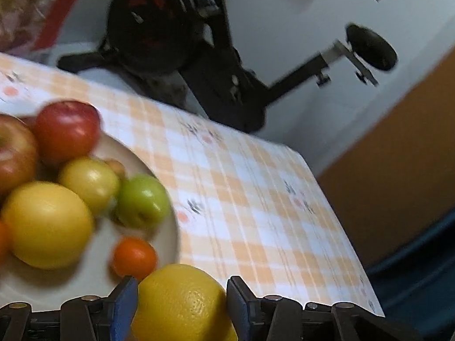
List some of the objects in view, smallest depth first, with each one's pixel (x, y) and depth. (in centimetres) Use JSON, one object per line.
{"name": "red apple", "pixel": [64, 131], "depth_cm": 23.5}
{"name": "green apple", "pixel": [94, 181], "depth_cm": 23.6}
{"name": "green apple", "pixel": [143, 202], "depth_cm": 25.9}

